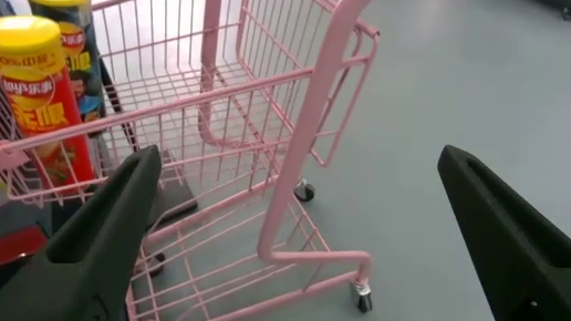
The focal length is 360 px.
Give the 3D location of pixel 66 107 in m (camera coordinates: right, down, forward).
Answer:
(-0.246, -0.059, 0.400)

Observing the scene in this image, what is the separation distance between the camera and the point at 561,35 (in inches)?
83.05

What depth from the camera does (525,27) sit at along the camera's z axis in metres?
2.175

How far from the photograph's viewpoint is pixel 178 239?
1.062 m

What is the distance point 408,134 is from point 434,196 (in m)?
0.307

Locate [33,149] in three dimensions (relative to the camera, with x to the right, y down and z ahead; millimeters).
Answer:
(-283, -12, 397)

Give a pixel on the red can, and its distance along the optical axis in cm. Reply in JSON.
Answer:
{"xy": [33, 97], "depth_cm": 36.7}

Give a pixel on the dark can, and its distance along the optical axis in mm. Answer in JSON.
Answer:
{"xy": [72, 38], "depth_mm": 451}

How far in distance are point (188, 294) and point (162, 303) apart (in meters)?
0.069

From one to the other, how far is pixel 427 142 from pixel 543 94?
0.709m

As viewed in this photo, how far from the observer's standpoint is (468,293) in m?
1.044

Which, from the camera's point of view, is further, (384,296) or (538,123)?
(538,123)

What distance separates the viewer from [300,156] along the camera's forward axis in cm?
50.2

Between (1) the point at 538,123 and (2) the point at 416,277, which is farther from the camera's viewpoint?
(1) the point at 538,123

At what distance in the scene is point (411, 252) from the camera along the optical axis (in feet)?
3.722

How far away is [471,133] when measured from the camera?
5.012ft

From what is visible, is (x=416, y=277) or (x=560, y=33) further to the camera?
(x=560, y=33)

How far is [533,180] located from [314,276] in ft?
3.183

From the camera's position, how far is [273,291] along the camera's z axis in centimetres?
98.1
